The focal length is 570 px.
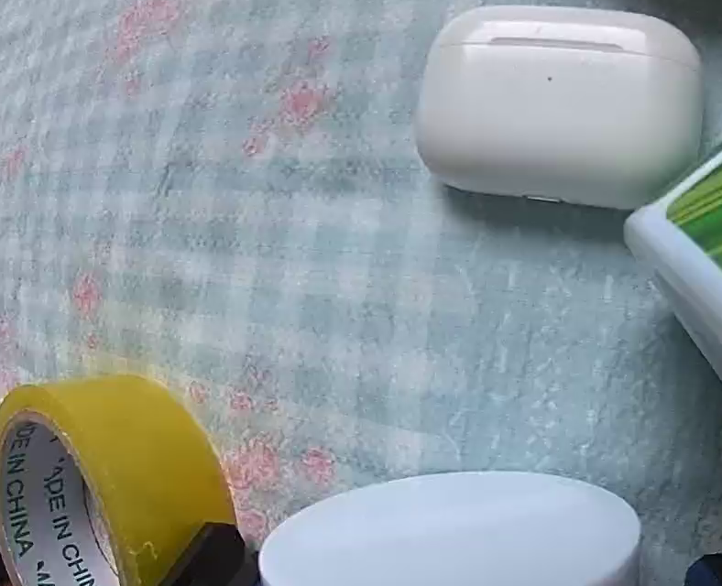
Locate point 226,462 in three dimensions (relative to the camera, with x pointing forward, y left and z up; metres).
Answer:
(0.166, 0.042, -0.050)

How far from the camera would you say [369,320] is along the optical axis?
0.470 ft

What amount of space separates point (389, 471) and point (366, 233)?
0.198 ft

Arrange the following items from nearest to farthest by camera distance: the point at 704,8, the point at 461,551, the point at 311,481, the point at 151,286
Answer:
the point at 461,551 < the point at 704,8 < the point at 311,481 < the point at 151,286

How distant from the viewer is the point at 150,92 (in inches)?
7.67

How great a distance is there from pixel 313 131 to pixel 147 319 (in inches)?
3.28

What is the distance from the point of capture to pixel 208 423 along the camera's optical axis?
0.557 ft

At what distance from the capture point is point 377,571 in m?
0.083

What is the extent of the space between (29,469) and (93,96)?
14.9cm

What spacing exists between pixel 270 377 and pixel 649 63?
123 millimetres

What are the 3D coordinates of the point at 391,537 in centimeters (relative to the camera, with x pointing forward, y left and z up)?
(9.4, -0.4, -4.3)

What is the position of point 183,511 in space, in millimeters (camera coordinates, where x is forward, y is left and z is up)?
(153, 54, -61)

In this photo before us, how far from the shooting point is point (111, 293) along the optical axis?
0.197 metres

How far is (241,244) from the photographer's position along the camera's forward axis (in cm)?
16.6

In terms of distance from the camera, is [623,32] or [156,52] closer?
[623,32]

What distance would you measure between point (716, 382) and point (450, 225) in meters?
0.071

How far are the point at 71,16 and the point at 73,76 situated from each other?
45 mm

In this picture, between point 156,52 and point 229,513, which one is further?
point 156,52

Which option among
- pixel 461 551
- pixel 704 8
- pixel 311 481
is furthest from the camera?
pixel 311 481

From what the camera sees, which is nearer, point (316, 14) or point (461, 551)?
point (461, 551)

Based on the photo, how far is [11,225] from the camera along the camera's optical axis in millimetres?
245

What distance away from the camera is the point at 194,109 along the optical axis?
0.181 m

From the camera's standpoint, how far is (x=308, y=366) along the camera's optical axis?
152 mm
